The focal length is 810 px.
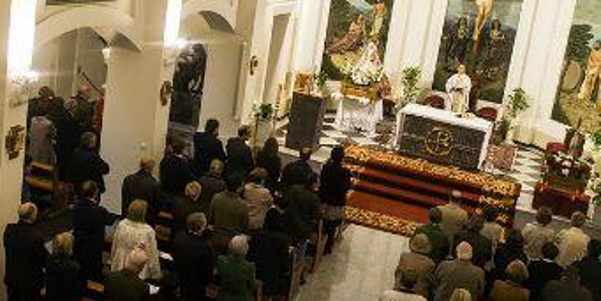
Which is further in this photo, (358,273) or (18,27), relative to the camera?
(358,273)

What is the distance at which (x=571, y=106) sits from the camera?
63.3 feet

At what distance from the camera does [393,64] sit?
20657mm

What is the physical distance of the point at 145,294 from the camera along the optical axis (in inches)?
293

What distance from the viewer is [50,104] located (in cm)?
1276

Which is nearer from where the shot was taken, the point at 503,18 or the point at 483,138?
the point at 483,138

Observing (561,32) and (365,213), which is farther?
(561,32)

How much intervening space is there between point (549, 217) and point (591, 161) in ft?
24.6

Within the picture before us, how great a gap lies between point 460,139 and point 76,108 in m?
7.78

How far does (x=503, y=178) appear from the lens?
16550 mm

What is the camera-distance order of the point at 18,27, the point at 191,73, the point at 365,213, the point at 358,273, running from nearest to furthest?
the point at 18,27
the point at 358,273
the point at 365,213
the point at 191,73

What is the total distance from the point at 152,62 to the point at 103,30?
1011 millimetres

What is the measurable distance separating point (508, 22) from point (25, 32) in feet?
46.2

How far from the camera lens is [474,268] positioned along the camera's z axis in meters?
8.35

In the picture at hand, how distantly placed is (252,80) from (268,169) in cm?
366

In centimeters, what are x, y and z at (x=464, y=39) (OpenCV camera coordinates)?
(416, -282, 2044)

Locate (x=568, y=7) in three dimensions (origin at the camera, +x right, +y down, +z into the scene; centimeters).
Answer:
(642, -342, 1915)

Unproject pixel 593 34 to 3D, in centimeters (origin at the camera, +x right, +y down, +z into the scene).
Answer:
(692, -275, 1892)

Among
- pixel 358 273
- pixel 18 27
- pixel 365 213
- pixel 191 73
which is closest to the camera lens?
pixel 18 27

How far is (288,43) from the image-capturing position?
18985mm

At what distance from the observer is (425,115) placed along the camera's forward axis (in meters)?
16.7

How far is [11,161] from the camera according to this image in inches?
361

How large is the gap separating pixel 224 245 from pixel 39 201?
380 centimetres
